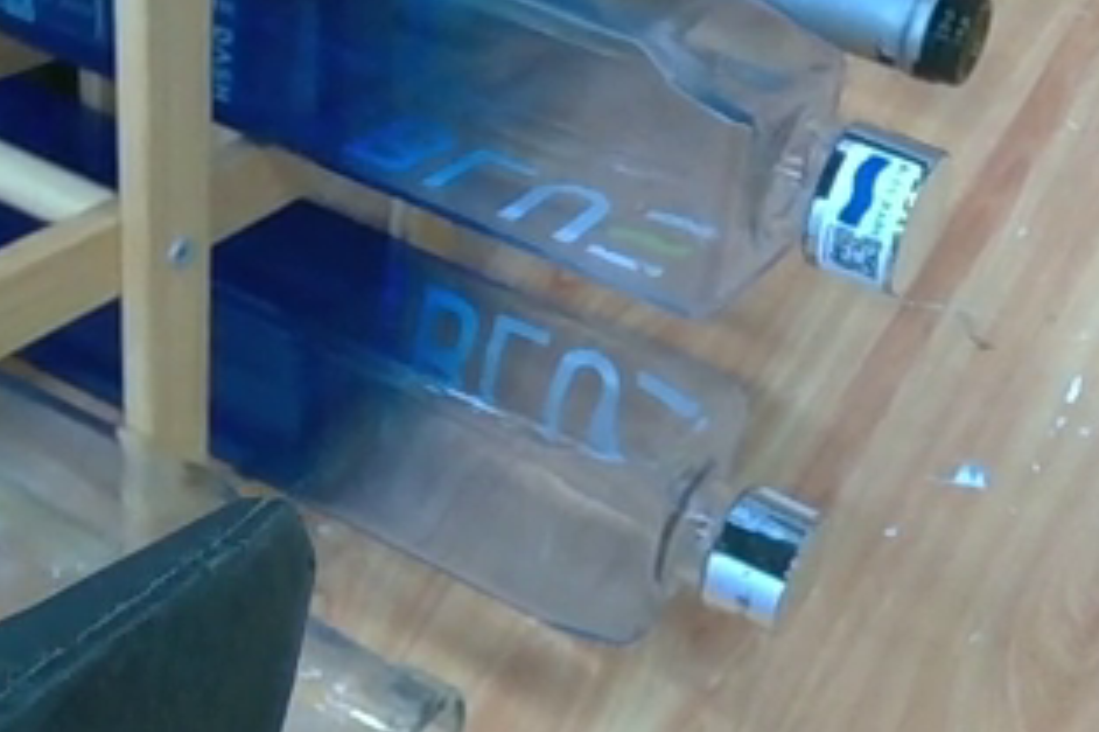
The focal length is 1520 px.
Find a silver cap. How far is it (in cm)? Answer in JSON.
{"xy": [754, 565], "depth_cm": 37.7}
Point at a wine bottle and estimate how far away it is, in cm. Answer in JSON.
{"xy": [495, 64], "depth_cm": 33.8}
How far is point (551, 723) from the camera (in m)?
0.459
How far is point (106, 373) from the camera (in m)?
0.389
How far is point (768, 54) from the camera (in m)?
0.335
